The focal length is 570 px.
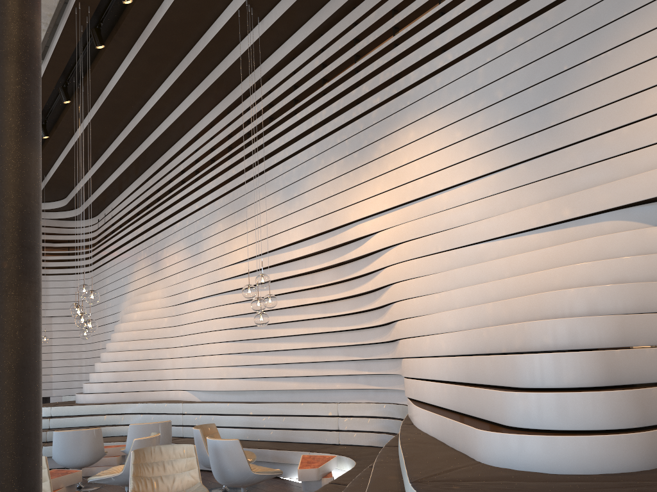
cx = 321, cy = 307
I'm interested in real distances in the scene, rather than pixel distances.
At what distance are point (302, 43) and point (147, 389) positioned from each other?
6.11 m

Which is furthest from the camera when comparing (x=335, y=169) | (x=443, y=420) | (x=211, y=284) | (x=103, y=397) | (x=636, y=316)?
(x=103, y=397)

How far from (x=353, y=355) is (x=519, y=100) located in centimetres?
353

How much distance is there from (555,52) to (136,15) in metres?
5.44

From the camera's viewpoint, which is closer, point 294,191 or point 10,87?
point 10,87

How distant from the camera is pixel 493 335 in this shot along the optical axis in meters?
3.59

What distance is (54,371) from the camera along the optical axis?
14.0 metres

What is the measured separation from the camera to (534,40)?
4.22 m

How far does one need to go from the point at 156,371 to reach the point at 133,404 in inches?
26.7

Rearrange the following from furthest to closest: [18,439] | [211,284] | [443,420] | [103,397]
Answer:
1. [103,397]
2. [211,284]
3. [443,420]
4. [18,439]

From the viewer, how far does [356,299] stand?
21.0ft

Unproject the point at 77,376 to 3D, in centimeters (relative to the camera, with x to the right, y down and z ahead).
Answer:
(-605, 172, 1402)

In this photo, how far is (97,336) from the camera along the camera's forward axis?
13.4 metres

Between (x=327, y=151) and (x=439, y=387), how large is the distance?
3.31 m

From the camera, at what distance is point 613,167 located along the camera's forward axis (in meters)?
3.74

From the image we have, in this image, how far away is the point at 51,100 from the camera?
9601 mm

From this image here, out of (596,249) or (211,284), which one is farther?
(211,284)

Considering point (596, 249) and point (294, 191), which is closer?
point (596, 249)

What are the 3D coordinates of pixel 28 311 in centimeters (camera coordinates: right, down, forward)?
(-140, 2, 271)

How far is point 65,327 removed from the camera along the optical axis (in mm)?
14126

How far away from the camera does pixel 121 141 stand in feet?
33.7

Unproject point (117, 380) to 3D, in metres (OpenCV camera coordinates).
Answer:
(-3.58, 1.28, 9.91)

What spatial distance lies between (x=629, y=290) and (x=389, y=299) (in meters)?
2.65
